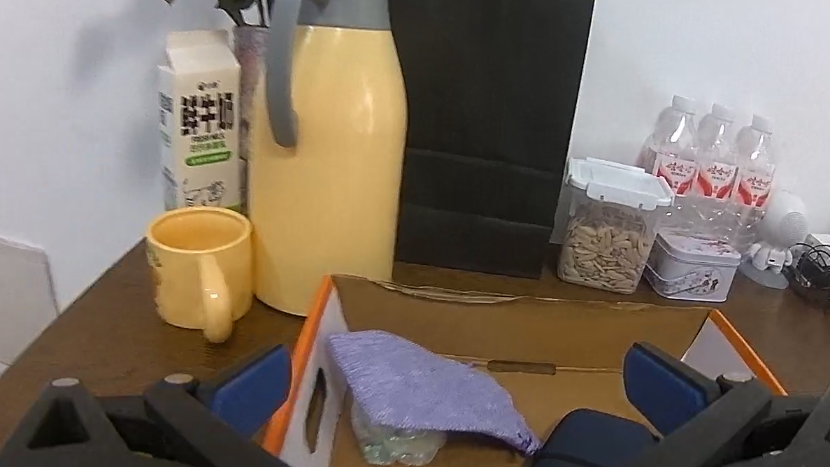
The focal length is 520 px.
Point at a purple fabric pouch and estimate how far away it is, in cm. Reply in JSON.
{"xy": [405, 386], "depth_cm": 29.7}
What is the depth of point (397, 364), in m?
0.31
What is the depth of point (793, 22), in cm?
59.4
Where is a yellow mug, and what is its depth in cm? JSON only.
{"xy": [208, 295], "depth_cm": 35.8}
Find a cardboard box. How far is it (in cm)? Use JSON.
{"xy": [557, 355], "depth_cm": 42.7}
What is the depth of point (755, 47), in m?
0.61
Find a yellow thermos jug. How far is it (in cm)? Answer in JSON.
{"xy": [328, 115], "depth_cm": 39.3}
